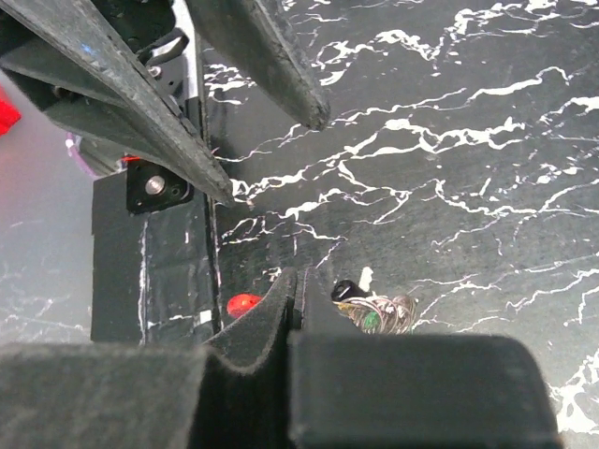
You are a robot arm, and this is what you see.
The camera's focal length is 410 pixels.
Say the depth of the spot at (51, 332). 0.387 metres
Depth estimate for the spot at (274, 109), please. 0.412 metres
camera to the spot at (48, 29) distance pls 0.096 metres
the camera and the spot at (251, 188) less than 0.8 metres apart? yes
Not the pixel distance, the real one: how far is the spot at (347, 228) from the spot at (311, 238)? 0.033 metres
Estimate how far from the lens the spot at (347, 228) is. 0.344 metres
